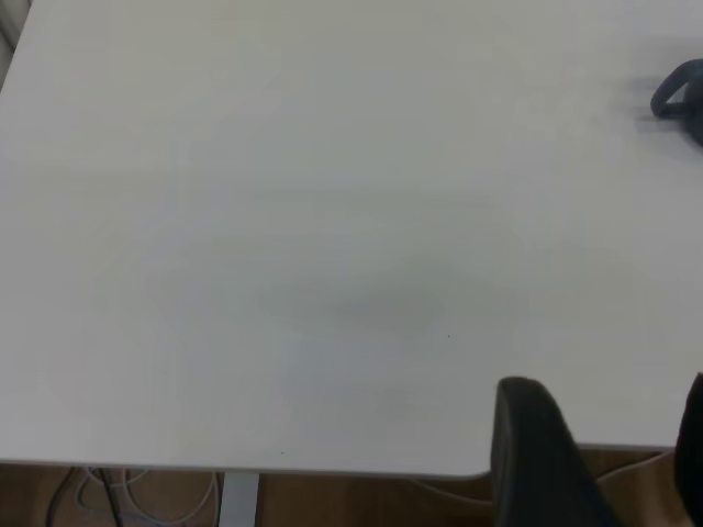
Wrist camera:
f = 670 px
- From the camera, how far is the spot at (268, 352) in centimeters? Return JSON.
- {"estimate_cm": 47.8}
- Depth difference? the spot at (147, 504) vs. the spot at (90, 180). I need it in centimeters. Return JSON.
- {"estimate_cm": 64.3}
- How much distance lies between the spot at (268, 352) and the spot at (584, 41), point to point in centimeters? Return JSON.
- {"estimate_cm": 40.3}
- For the log: distance between the spot at (627, 424) and the spot at (644, 505) in centimeters? Return JSON.
- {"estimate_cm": 85.2}
- Please determine how far apart the spot at (372, 449) and the spot at (90, 180) are. I need it in centimeters. Return JSON.
- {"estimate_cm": 30.9}
- Could you estimate how far the spot at (627, 424) is from the camera in centimeters? Return JSON.
- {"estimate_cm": 45.8}
- How far away does the spot at (584, 41) sit from the point where this was shot in centimeters? Return JSON.
- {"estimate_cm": 61.5}
- How far is the spot at (372, 449) from where the picture was taken in centimeters? Return JSON.
- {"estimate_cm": 44.8}
